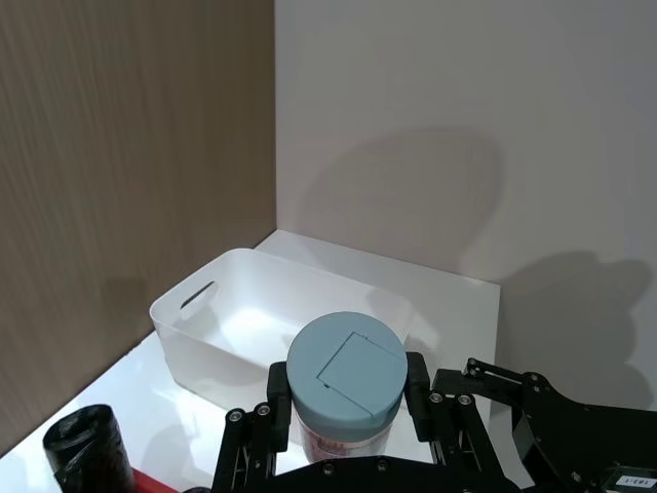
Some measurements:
Is distance camera to point (358, 177) smaller than 200 cm? Return a boolean.
True
From the camera, how far is point (231, 391)? Tell me briefly.
Around 48.3 cm.
Which is closest to the camera between point (45, 401) and point (323, 381)? Answer in a sentence.
Pretty sure it's point (323, 381).
Point (252, 181) is how far from the camera? Tell me briefly.
79.8 cm from the camera.
Please determine how far apart point (323, 381) and point (45, 401) are. Tell me briefly.
approx 48.4 cm
Report the depth value at point (383, 472). Tell me briefly.
Roughly 13.9 cm from the viewpoint.
how far away is point (252, 181) from point (231, 391)
Tell me briefly.
~43.5 cm
Compute the depth of point (182, 419) in camera coordinates. Tell me briefly.
Depth: 49.6 cm.
